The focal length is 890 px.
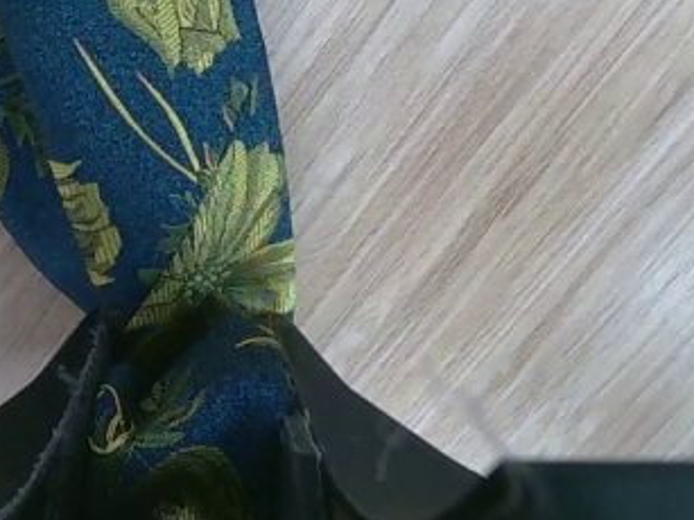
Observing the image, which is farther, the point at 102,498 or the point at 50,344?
the point at 50,344

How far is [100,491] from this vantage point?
102 millimetres

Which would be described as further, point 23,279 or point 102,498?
point 23,279

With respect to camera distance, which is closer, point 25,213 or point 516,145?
point 25,213

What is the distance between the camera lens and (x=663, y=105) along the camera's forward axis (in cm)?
15.6

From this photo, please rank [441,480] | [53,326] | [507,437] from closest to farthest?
1. [441,480]
2. [53,326]
3. [507,437]

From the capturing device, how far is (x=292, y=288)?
0.458ft

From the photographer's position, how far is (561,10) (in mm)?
144

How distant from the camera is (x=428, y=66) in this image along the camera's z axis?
0.143 metres

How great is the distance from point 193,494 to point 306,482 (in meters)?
0.031

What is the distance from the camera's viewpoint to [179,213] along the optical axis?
123mm

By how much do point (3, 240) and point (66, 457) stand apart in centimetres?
6.6

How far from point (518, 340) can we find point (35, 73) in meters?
0.101

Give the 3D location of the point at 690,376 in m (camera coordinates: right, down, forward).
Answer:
(0.065, 0.022, 0.183)

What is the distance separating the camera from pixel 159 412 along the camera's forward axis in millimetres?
110

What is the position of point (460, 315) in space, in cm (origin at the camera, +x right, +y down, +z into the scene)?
(2.0, 1.0, 16.5)

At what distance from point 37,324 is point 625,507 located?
12.5 cm

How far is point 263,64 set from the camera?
0.126 m

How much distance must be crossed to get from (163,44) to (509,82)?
59mm

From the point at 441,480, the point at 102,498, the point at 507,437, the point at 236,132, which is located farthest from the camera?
the point at 507,437

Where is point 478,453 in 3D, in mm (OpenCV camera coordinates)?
(25, 37, 180)

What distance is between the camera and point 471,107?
0.484 feet
